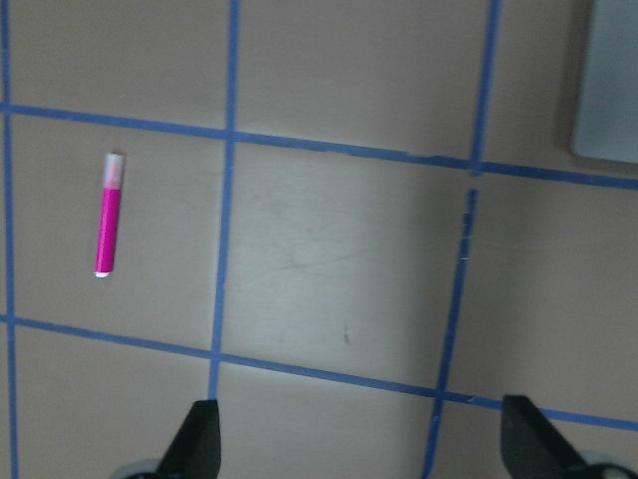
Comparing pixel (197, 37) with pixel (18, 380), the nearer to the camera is pixel (197, 37).
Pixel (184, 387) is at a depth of 52 cm.
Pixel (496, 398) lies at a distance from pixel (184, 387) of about 34 cm.
